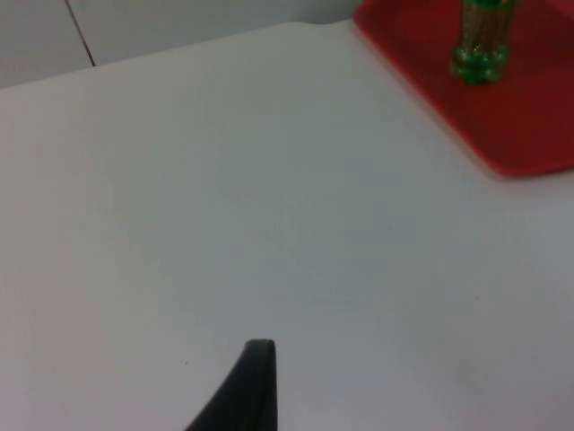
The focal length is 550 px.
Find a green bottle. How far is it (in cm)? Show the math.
Position in the image: (479, 58)
Opposite edges: (459, 37), (508, 44)
Size in the image = √((508 - 459)² + (44 - 37)²) = 49 px
True size ≈ 5.2 cm
Depth = focal length × true size / size in the image = 550 × 5.2 / 49 = 58.4 cm
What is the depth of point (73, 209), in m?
0.559
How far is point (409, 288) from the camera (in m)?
0.463
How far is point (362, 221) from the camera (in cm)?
51.4
